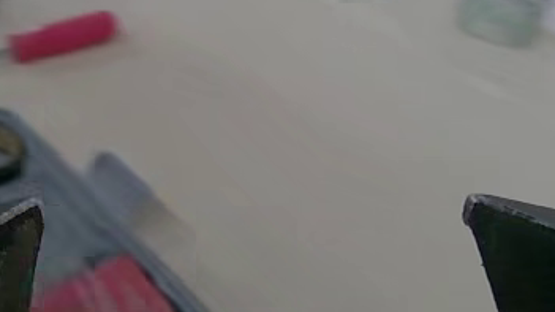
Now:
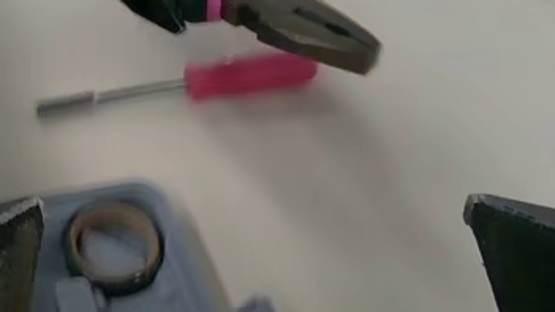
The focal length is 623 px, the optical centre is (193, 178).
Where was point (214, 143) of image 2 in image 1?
[45, 83]
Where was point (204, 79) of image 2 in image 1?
[24, 42]
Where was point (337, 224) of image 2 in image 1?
[154, 117]
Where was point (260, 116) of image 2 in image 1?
[78, 62]
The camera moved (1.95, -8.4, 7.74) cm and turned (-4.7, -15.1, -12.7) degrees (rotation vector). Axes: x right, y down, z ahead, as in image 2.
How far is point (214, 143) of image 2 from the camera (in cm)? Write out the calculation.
In image 1: (45, 83)
Lens distortion: small
With the camera's turn undone = (45, 83) rotated by (4.7, 15.1, 12.7) degrees = (239, 21)
Shift in y = 21 - 143 = -122 px
Pixels from centre = 21 - 178 = -157 px
Depth = (focal length × move down - pixels from centre × move ahead) / shift = (623 × (-8.4) - (-157) × 7.74) / (-122) = (-5233.2 - (-1215.18)) / (-122) = -4018.02 / (-122) = 32.9 cm
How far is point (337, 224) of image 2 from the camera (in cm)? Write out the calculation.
In image 1: (154, 117)
Lens distortion: small
With the camera's turn undone = (154, 117) rotated by (4.7, 15.1, 12.7) degrees = (340, 74)
Shift in y = 74 - 224 = -150 px
Pixels from centre = 74 - 178 = -104 px
Depth = (focal length × move down - pixels from centre × move ahead) / shift = (623 × (-8.4) - (-104) × 7.74) / (-150) = (-5233.2 - (-804.96)) / (-150) = -4428.24 / (-150) = 29.5 cm
